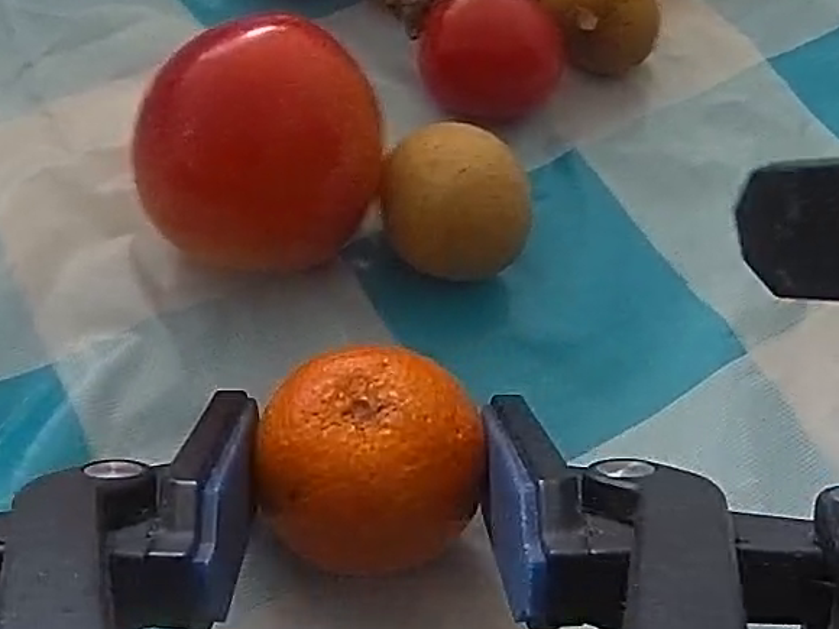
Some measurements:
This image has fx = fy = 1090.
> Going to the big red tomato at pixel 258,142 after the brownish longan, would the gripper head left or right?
left
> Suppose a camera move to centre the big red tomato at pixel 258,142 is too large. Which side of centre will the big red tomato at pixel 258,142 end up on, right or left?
right
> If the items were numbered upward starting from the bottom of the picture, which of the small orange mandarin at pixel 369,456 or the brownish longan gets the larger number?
the brownish longan
